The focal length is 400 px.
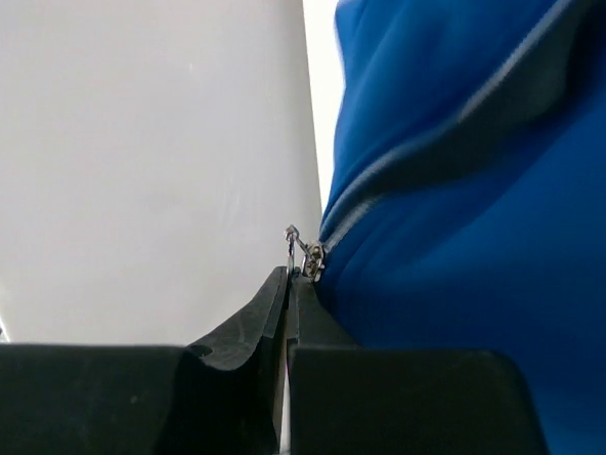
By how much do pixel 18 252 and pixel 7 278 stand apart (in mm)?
47

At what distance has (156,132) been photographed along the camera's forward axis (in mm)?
616

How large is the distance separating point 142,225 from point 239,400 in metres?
0.661

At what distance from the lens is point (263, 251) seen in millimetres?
738

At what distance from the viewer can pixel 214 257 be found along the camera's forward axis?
715mm

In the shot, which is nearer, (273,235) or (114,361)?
(114,361)

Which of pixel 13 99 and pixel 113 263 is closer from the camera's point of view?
pixel 13 99

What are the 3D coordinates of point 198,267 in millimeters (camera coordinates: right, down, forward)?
(-185, 71, 713)

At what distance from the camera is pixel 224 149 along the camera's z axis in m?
0.655

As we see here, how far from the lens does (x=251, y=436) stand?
2.47 inches

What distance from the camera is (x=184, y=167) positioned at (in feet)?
2.121

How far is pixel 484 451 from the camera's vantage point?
29 mm

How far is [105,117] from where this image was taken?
1.931ft

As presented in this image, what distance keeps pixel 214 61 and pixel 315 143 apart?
198mm

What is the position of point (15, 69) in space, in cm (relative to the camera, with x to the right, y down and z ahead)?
(-38.7, -21.3, 53.7)

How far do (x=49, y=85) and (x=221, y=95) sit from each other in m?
0.236

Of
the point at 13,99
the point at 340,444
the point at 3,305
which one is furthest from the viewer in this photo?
the point at 3,305

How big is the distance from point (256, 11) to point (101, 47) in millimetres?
227

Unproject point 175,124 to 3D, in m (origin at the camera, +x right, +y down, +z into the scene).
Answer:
(-0.197, -0.159, 0.620)

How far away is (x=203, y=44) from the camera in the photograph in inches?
23.31

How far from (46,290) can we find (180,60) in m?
0.424

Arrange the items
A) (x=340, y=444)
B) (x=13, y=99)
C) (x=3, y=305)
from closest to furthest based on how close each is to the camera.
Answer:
(x=340, y=444) < (x=13, y=99) < (x=3, y=305)
